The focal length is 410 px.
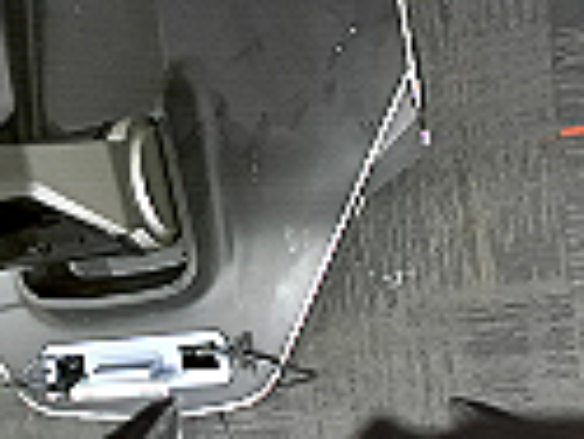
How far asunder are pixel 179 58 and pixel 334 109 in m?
0.164

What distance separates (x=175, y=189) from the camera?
391mm

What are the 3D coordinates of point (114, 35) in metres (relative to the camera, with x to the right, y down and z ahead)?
(-0.201, -0.210, 0.445)

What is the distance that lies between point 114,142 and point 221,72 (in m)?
0.130

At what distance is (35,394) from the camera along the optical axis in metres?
0.450

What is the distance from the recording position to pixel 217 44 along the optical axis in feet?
1.301

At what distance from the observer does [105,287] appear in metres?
0.427

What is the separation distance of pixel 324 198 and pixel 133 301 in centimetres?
21.6

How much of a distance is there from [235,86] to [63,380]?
378 millimetres

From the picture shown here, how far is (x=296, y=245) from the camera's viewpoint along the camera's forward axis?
0.396 meters

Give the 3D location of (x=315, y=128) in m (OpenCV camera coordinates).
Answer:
(0.021, -0.085, 0.387)

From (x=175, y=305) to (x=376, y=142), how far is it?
256 millimetres

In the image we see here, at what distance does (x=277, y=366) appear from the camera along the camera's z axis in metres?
0.405

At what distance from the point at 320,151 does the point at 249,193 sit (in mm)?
78

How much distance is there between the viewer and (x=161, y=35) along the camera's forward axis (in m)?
0.405

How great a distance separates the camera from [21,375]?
45.3cm

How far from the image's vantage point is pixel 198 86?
400mm

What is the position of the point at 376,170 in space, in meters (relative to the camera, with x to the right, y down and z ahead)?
(0.079, -0.047, 0.401)
